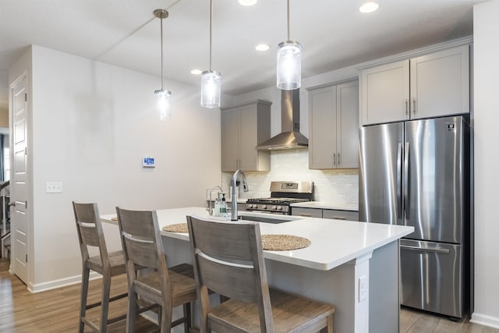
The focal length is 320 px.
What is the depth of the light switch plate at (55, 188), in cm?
350.2
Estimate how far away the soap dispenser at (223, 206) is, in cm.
238.6
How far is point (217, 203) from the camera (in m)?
2.395
